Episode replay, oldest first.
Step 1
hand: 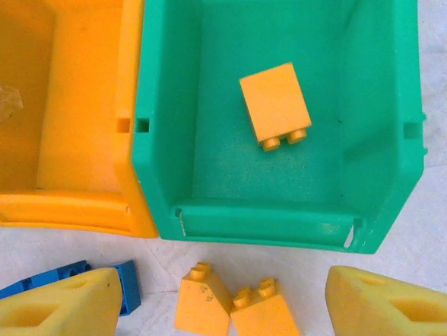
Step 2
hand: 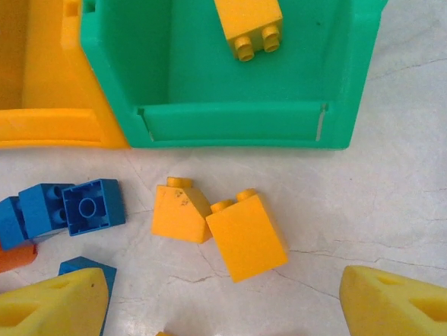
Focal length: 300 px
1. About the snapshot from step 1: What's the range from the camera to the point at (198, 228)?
roughly 0.164 m
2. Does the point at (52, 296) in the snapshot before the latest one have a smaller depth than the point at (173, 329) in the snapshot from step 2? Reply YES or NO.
YES
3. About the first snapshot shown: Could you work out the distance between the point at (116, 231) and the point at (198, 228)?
roughly 0.052 m
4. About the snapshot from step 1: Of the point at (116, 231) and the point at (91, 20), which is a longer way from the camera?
the point at (91, 20)
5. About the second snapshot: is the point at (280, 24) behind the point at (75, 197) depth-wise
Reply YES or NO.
NO
